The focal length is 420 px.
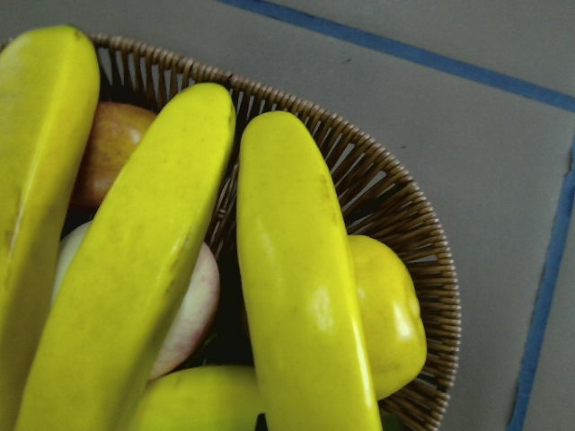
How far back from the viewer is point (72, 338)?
13.1 cm

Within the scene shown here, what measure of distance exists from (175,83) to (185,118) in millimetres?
62

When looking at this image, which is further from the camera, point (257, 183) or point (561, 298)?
point (561, 298)

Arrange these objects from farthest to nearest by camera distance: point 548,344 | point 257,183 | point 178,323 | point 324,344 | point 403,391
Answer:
1. point 548,344
2. point 403,391
3. point 178,323
4. point 257,183
5. point 324,344

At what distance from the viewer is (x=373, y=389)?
12.1cm

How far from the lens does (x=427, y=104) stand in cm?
26.4

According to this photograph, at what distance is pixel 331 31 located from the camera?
265mm

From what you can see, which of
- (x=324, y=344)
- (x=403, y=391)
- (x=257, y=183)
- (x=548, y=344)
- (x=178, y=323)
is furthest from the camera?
(x=548, y=344)

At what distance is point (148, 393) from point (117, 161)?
102 millimetres

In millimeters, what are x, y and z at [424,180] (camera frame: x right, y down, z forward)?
(85, -21, 260)

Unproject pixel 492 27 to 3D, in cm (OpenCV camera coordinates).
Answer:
(13.4, -12.2, 27.1)

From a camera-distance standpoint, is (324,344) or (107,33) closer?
(324,344)

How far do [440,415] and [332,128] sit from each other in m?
0.154

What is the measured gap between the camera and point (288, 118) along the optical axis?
6.72 inches

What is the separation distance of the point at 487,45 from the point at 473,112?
47 mm

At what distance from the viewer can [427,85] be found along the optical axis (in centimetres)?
26.5

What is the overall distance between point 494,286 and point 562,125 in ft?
0.378

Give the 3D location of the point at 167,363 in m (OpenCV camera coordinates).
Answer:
(-0.050, 0.061, 0.171)

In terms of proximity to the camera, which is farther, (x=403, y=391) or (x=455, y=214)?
(x=455, y=214)

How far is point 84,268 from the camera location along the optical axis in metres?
0.136

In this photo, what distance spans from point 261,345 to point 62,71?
0.129 meters

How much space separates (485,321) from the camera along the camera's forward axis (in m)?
0.254

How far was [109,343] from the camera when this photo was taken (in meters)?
0.133
